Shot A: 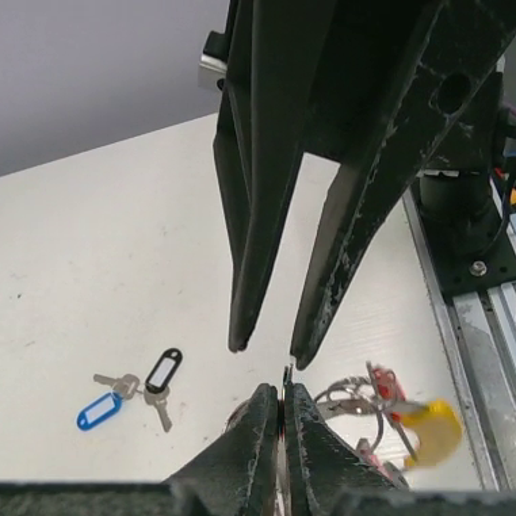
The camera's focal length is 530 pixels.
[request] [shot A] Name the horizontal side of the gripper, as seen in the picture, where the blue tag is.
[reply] Left
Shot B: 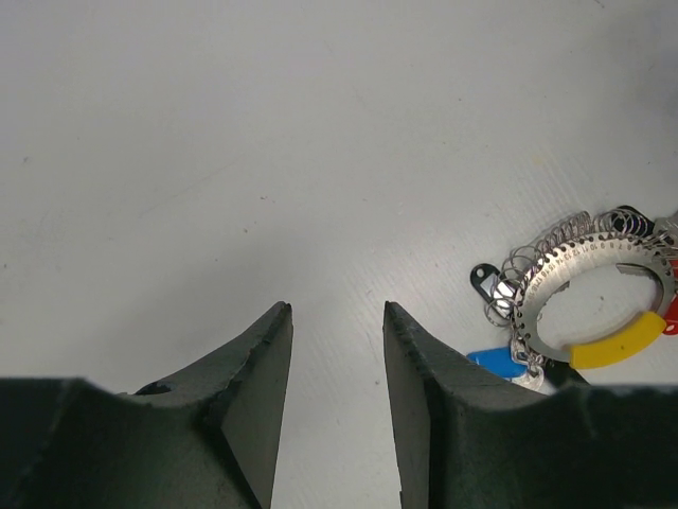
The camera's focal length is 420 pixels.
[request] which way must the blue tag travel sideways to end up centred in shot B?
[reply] Left
